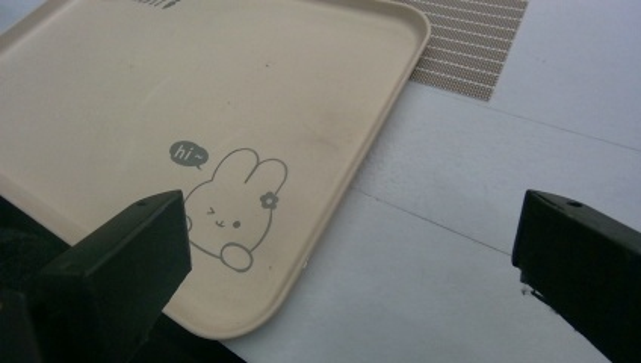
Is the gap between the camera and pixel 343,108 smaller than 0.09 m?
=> No
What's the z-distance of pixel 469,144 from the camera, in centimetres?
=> Approximately 20.5 cm
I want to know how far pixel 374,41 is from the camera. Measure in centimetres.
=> Approximately 25.7 cm
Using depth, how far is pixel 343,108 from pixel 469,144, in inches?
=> Approximately 3.4 in
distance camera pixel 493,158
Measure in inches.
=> Approximately 7.9 in
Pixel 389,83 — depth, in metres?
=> Approximately 0.234 m
